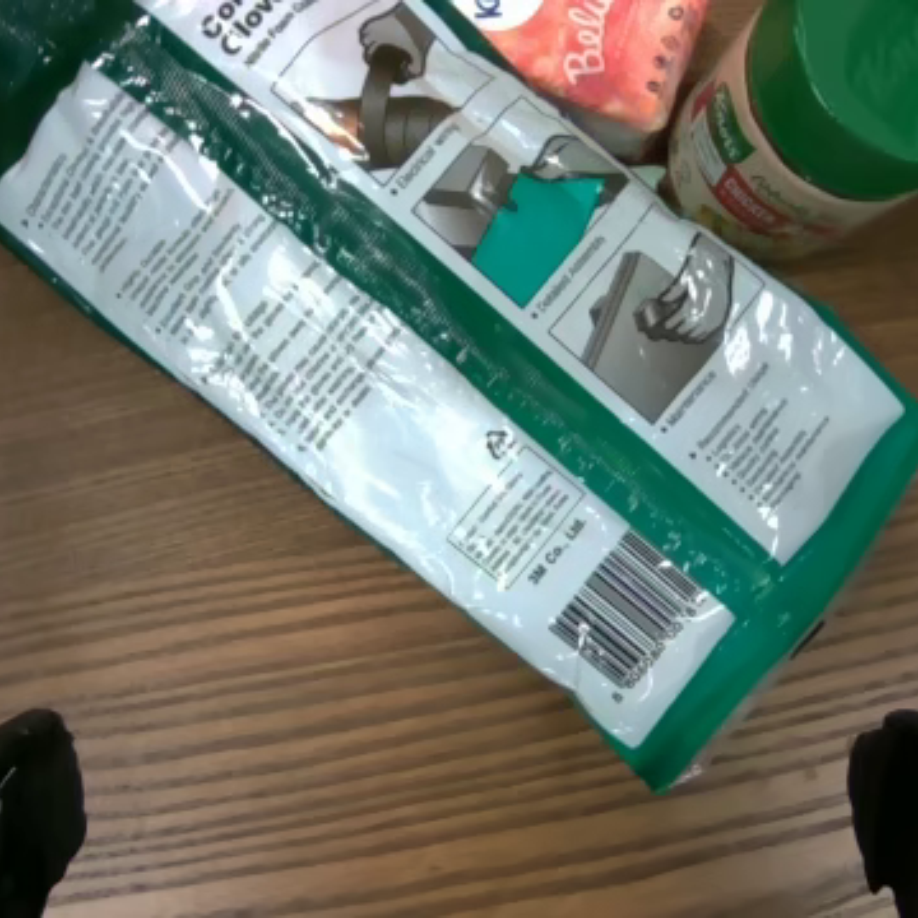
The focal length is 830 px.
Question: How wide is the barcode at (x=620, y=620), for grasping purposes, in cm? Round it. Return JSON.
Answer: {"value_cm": 4}

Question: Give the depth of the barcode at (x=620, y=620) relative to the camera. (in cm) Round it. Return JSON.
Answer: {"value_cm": 23}

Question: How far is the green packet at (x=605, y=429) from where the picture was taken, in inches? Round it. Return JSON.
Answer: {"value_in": 9}

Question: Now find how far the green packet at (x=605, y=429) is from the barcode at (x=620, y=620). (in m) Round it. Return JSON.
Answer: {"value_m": 0.05}

